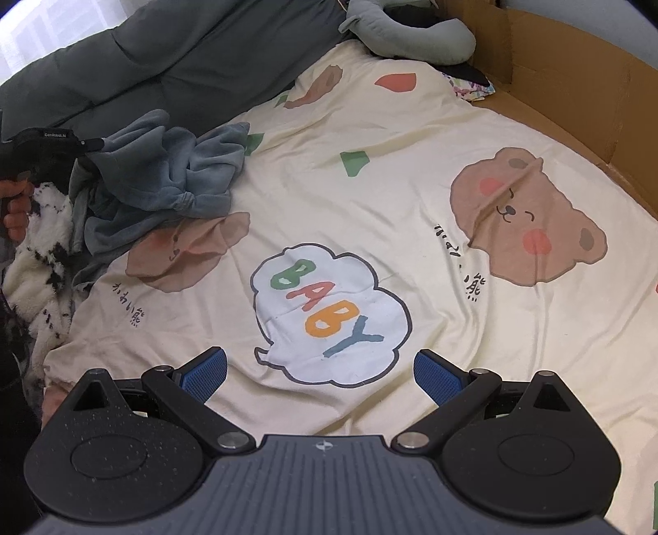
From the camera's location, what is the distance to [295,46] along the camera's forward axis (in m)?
0.494

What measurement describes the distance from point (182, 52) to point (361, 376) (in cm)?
69.0

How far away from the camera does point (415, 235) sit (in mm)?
296

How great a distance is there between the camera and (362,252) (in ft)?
0.987

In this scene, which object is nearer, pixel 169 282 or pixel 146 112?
pixel 169 282

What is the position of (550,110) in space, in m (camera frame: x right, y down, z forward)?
(0.436, -0.334, 0.402)

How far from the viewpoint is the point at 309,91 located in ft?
1.746

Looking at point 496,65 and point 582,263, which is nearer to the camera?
point 582,263

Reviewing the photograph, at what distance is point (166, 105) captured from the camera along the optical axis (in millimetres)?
530

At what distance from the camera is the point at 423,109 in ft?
1.395

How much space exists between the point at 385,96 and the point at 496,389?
0.511 m

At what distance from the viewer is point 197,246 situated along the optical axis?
0.362 meters

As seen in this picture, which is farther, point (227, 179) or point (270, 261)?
point (227, 179)

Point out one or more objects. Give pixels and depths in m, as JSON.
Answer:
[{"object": "crumpled blue garment", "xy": [164, 173], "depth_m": 0.397}, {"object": "bed sheet", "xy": [370, 173], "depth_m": 0.369}, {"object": "grey duvet", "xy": [164, 54], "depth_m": 0.449}]

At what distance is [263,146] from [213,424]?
18.68 inches

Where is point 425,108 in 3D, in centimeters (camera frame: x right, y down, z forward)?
(16.3, -28.6, 42.5)

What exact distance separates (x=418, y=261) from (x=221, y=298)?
0.669 ft

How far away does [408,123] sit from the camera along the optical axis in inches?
16.28
